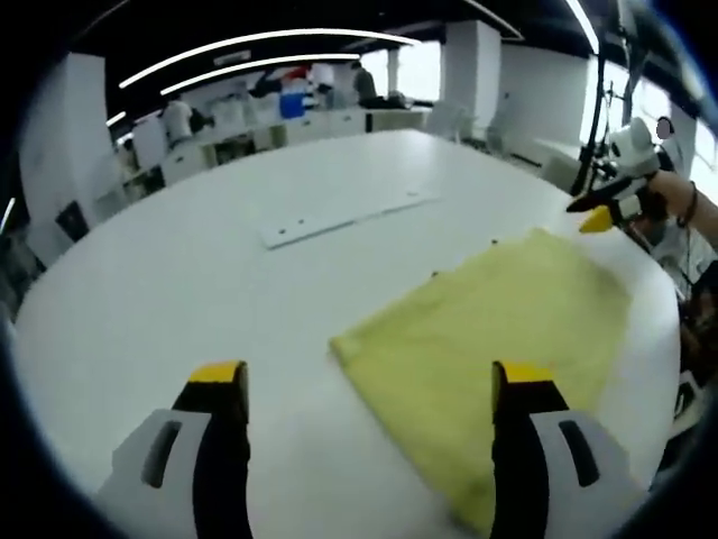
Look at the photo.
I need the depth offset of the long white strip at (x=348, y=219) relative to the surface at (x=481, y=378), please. about 18.4 centimeters
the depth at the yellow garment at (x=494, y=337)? about 18.4 centimeters
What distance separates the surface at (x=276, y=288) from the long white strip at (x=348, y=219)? about 15.2 centimeters
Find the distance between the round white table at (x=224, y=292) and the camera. about 23.2 centimeters
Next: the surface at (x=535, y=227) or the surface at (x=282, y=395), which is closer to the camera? the surface at (x=282, y=395)
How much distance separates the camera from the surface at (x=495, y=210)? about 37.2 centimeters
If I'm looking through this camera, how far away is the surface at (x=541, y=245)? about 28.6 centimeters
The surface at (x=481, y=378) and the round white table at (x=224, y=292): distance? about 26.8 centimeters
